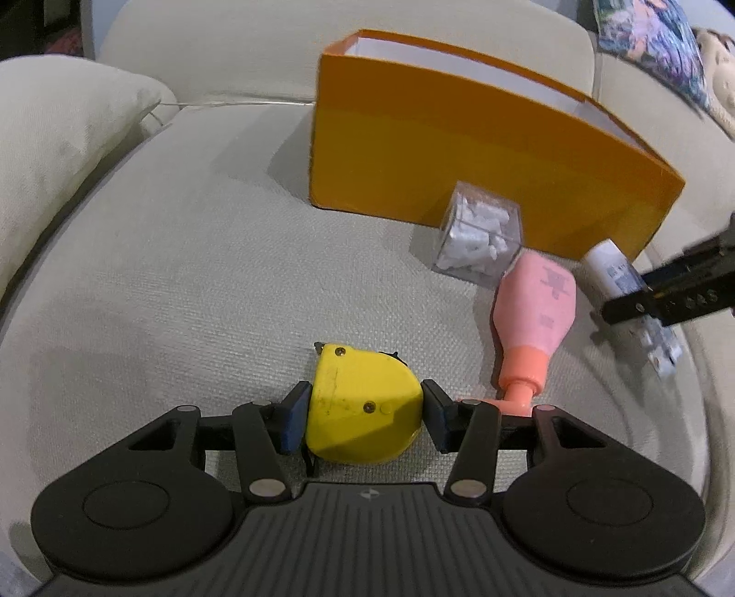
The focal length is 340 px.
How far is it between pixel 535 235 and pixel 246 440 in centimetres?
24.6

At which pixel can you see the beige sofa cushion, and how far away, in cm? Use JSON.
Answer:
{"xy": [183, 299], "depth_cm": 18.9}

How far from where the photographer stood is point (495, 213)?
0.668ft

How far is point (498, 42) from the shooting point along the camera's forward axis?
0.403 meters

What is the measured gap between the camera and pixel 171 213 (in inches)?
9.29

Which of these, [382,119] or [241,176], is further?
[241,176]

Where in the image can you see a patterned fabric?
(652, 41)

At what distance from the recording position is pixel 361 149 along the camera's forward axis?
0.675 feet

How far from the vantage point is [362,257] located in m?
0.225

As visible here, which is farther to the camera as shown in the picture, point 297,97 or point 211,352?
point 297,97

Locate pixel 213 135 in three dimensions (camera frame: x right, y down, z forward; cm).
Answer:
(-17.3, -19.5, 32.8)

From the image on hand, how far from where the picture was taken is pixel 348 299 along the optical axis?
0.204m

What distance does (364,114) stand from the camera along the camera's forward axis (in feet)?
0.607

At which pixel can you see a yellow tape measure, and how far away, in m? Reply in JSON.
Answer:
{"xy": [362, 406], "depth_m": 0.129}

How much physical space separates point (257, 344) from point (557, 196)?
0.222 m

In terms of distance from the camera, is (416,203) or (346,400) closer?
(346,400)

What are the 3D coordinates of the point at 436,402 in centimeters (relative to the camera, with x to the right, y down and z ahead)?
(2.5, 3.4, 11.8)

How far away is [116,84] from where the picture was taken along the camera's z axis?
0.829 ft

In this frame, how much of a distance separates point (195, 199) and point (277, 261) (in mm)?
107

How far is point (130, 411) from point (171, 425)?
0.310 feet
